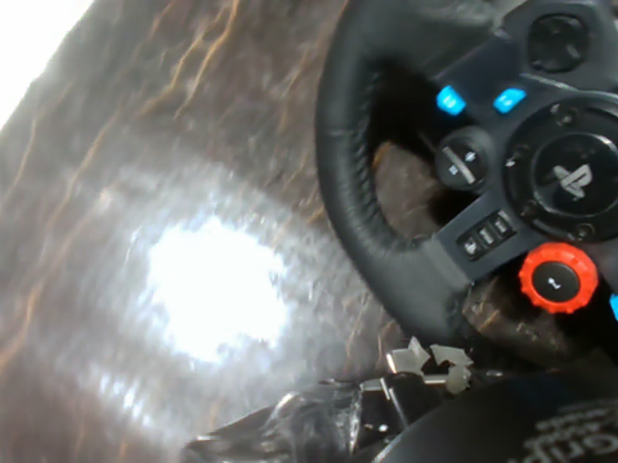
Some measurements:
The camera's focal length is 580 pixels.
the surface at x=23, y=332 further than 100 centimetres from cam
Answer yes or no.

No

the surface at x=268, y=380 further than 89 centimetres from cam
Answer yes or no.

No

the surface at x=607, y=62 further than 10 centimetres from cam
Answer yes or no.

Yes

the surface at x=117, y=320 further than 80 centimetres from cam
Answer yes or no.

No

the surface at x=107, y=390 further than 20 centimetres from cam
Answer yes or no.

Yes

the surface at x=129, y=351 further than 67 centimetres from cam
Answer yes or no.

No

